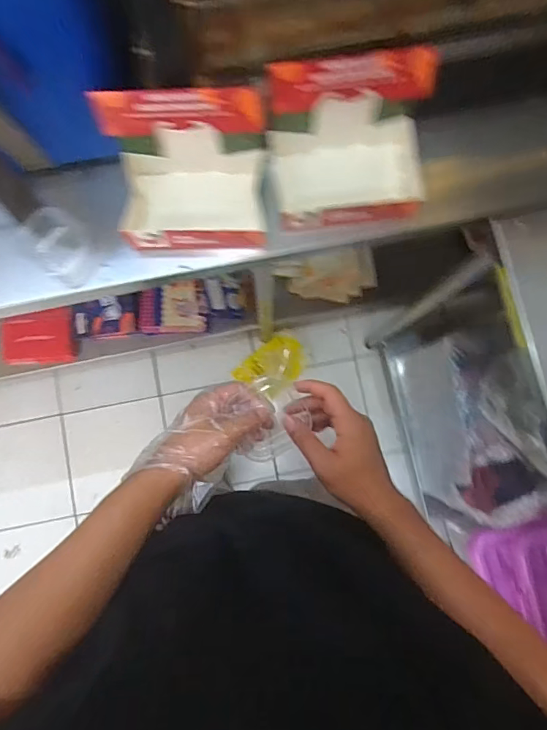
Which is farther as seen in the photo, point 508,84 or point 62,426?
point 62,426

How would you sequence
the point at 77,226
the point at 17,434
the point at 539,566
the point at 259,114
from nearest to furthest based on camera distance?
the point at 259,114 → the point at 77,226 → the point at 539,566 → the point at 17,434

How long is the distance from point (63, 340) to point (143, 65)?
0.925m

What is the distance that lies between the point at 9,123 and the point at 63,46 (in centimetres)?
10.1

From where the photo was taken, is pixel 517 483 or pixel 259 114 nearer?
pixel 259 114

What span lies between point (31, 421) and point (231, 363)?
0.608m

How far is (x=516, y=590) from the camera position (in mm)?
987

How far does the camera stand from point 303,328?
142.5 centimetres

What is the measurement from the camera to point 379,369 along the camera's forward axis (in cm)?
143.2

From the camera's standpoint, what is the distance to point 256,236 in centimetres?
59.8

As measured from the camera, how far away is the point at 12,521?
1.361 m

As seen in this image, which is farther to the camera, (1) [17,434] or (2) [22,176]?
(1) [17,434]

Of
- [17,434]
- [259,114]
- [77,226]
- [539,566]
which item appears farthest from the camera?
[17,434]

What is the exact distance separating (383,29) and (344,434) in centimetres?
43.9

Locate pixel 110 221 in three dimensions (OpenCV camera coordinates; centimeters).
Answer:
(-21.1, -18.6, 60.8)

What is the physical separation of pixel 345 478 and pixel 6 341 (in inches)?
42.57

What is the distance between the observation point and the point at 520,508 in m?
0.935

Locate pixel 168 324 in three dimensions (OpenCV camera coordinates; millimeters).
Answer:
(-272, -105, 1222)

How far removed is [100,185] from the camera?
22.77 inches

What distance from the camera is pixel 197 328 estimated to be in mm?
1223

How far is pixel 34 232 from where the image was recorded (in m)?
0.623

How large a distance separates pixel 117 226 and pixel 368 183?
0.339 metres

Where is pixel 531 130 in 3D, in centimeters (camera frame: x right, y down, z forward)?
(37.2, -33.8, 67.8)
